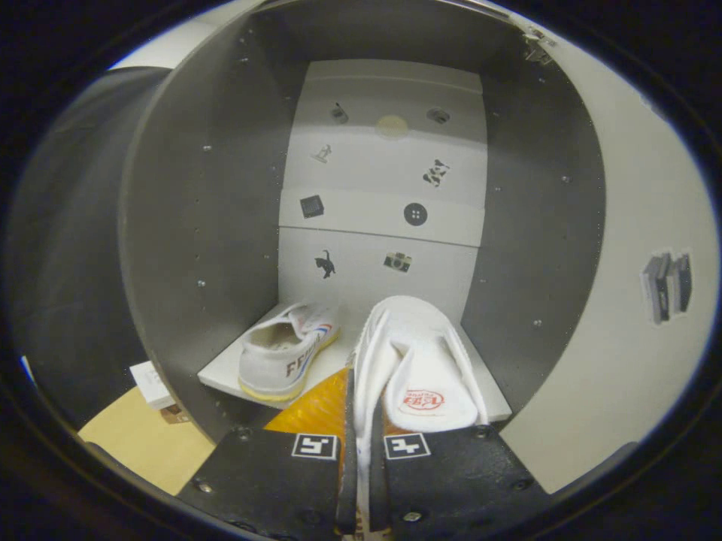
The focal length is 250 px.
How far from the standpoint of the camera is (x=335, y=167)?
0.380 m

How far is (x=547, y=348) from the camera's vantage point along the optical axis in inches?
6.47

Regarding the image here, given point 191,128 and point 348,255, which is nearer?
point 191,128

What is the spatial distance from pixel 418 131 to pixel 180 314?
45.5cm

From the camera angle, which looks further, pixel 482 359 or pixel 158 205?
pixel 482 359

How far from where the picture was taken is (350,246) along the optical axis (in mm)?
405

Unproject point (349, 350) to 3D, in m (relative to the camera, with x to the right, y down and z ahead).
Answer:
(-0.015, 0.120, 0.307)

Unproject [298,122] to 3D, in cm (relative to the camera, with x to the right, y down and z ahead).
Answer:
(-11.2, -31.3, 36.5)

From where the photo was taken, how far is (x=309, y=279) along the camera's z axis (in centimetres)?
42.5

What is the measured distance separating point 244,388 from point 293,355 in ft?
0.209

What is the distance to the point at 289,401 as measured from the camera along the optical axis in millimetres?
190

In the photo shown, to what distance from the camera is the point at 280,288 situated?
1.428ft

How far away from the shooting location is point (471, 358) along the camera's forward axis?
30.4 cm

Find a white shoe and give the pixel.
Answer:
(414, 360)

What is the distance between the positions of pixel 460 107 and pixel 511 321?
16.73 inches

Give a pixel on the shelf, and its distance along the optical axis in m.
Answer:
[222,373], 0.221 m

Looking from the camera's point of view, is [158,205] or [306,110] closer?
[158,205]

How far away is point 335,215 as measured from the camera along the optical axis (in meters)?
0.396

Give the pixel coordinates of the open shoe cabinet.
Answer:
(201, 226)

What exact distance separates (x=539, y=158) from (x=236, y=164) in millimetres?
357
